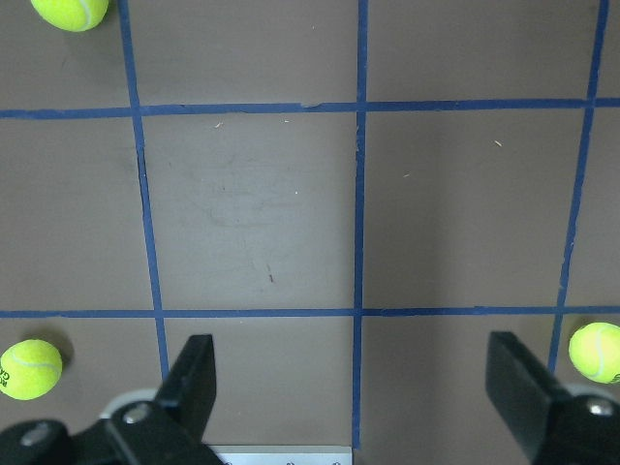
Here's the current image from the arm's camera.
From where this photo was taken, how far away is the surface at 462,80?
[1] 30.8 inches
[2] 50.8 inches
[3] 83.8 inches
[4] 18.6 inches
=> 4
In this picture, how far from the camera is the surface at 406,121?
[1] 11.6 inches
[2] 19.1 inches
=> 2
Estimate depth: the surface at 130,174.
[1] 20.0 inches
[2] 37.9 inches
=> 1
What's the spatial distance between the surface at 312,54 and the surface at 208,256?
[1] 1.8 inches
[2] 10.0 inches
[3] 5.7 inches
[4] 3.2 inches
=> 2
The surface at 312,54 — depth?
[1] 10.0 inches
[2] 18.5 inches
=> 2
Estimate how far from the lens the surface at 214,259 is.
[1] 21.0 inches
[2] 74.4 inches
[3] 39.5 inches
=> 1
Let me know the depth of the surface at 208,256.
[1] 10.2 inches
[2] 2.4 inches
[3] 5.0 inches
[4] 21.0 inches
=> 4
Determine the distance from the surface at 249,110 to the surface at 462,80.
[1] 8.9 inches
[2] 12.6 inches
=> 1
